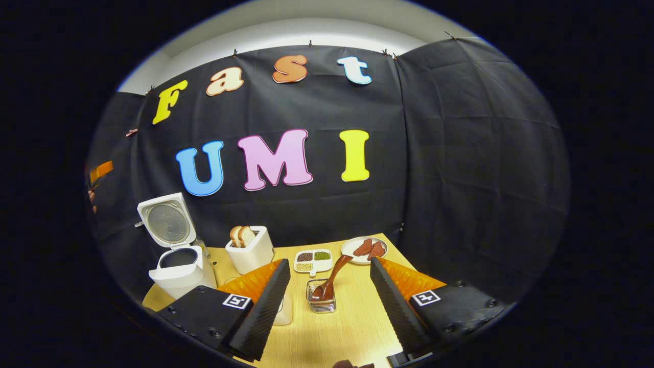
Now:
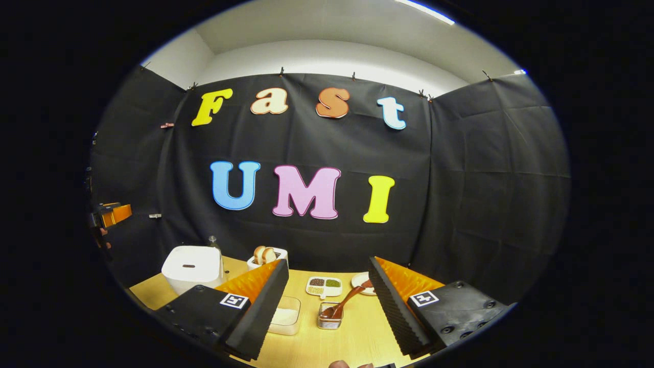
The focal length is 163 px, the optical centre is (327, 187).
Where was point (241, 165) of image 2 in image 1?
[204, 148]
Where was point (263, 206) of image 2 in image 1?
[234, 184]
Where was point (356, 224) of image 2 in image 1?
[335, 185]
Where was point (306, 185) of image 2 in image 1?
[273, 152]
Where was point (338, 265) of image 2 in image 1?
[325, 233]
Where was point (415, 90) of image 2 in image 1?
[378, 50]
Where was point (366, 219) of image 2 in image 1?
[344, 177]
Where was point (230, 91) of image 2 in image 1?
[185, 82]
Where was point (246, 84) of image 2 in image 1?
[200, 72]
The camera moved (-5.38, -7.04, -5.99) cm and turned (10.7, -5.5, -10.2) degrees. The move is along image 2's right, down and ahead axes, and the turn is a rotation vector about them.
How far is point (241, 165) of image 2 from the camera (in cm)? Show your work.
Match in image 1: (204, 148)
Lens distortion: too large to triangulate
Estimated depth ≈ 83.1 cm
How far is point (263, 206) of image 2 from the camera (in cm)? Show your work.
Match in image 1: (234, 184)
Lens distortion: too large to triangulate
Estimated depth ≈ 83.6 cm
